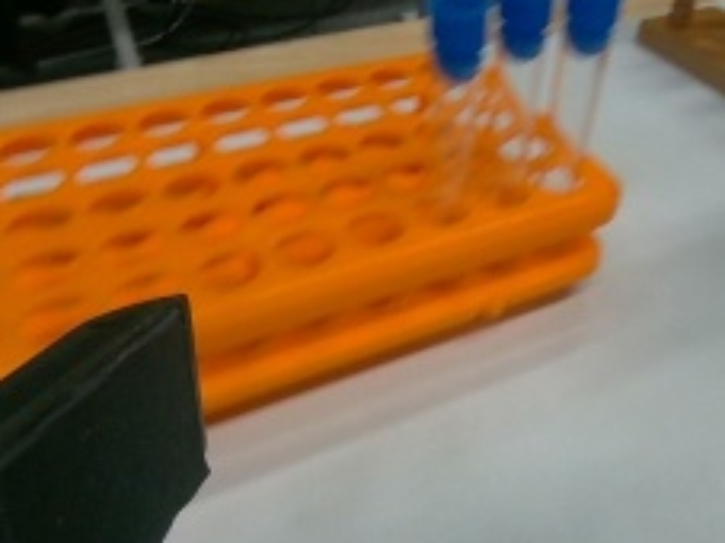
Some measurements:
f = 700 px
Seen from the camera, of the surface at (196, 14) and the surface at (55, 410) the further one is the surface at (196, 14).
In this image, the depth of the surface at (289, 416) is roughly 22.5 cm.
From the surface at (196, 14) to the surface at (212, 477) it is 203.2 cm.
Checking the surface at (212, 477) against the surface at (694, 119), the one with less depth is the surface at (212, 477).
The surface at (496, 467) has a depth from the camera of 20.4 cm.
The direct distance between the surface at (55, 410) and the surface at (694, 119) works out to 36.6 cm.
